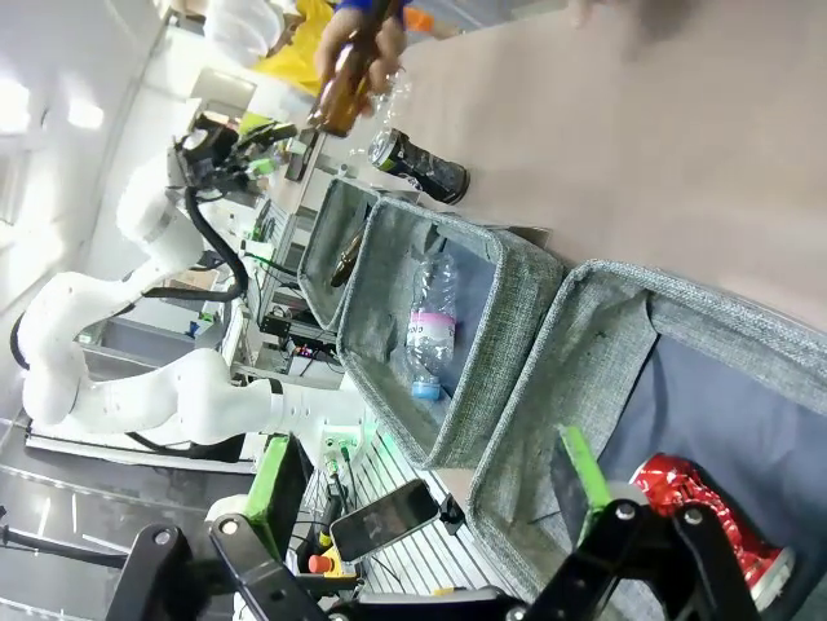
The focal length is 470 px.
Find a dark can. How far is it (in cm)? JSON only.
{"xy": [443, 180], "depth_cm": 59.7}
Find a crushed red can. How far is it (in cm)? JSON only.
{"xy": [673, 481], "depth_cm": 24.1}
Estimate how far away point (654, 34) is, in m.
0.367
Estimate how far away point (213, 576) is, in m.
0.092
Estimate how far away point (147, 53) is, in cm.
406.7
